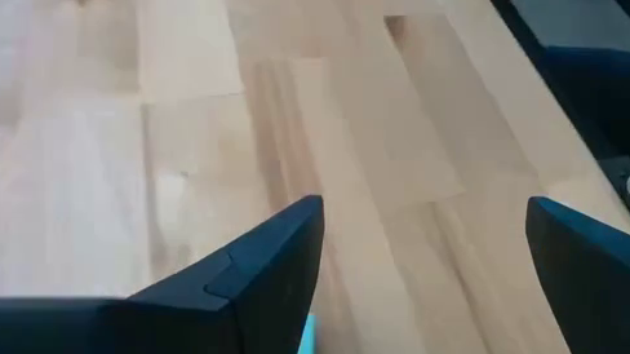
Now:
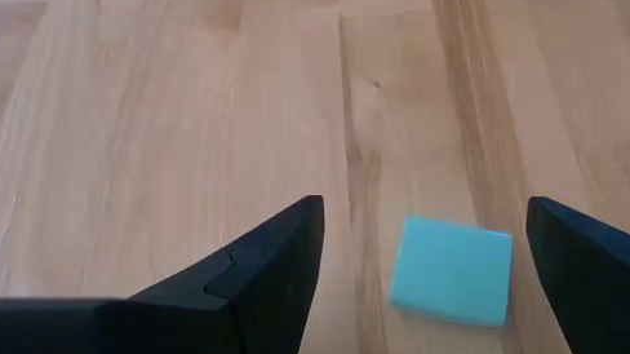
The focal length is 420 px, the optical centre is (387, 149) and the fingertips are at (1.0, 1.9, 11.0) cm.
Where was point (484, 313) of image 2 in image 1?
out of view
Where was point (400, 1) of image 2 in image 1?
[209, 85]
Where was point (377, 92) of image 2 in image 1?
[185, 183]
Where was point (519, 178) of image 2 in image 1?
[330, 254]
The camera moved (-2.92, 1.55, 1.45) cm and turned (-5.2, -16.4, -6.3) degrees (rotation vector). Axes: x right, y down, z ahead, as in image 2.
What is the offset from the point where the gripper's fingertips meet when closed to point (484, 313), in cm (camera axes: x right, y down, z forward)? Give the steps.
In image 1: out of view, so can't triangulate
Depth by eye ~ 12.6 cm
Right of the camera = (x - centre x) * depth / focal length = (484 - 387) * 12.6 / 420 = 2.9 cm
Down from the camera = (y - centre y) * depth / focal length = (313 - 149) * 12.6 / 420 = 4.9 cm
From the fingertips = (right, down, depth) - fingertips = (2.9, 4.9, 12.6) - (1.0, 1.9, 11.0) = (1.9, 3.0, 1.6) cm
Would the fingertips close on that exact spot? no
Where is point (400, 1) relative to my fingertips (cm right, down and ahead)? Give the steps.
In image 1: (209, 85)
Lens distortion: small
With the camera's turn undone = (209, 85) rotated by (5.2, 16.4, 6.3) degrees = (346, 39)
Shift in x = 346 - 400 = -54 px
Pixels from centre = 346 - 387 = -41 px
Depth = (focal length * move right - pixels from centre * move ahead) / shift = (420 * (-2.92) - (-41) * 1.45) / (-54) = (-1226.4 - (-59.45)) / (-54) = -1166.95 / (-54) = 21.6 cm
Right of the camera = (x - centre x) * depth / focal length = (400 - 387) * 21.6 / 420 = 0.7 cm
Down from the camera = (y - centre y) * depth / focal length = (1 - 149) * 21.6 / 420 = -7.6 cm
From the fingertips = (right, down, depth) - fingertips = (0.7, -7.6, 21.6) - (1.0, 1.9, 11.0) = (-0.3, -9.5, 10.6) cm
Would the fingertips close on that exact spot? no
